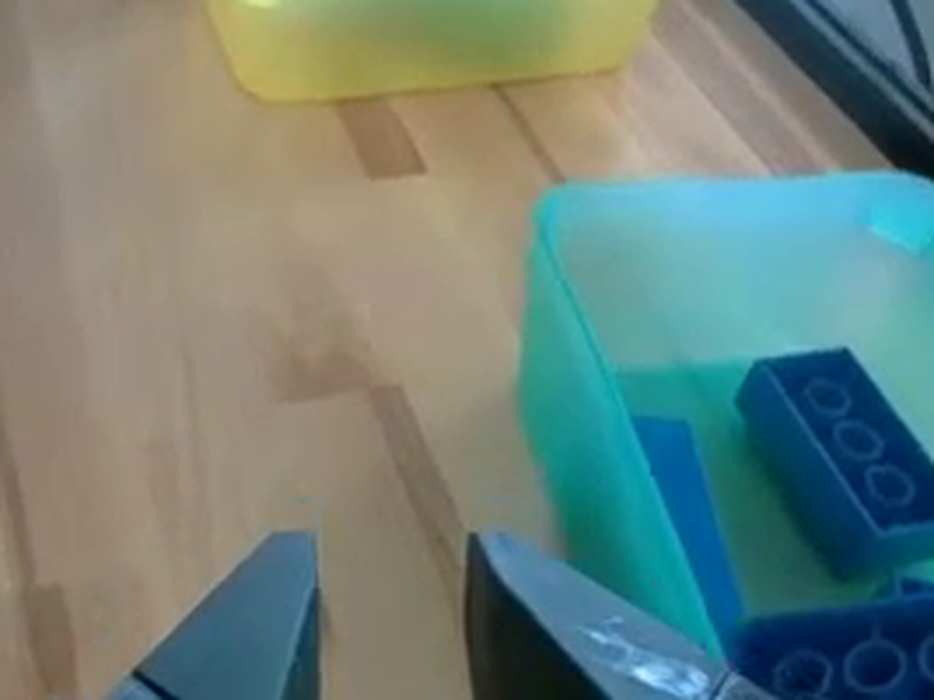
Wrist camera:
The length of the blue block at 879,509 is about 7 centimeters.
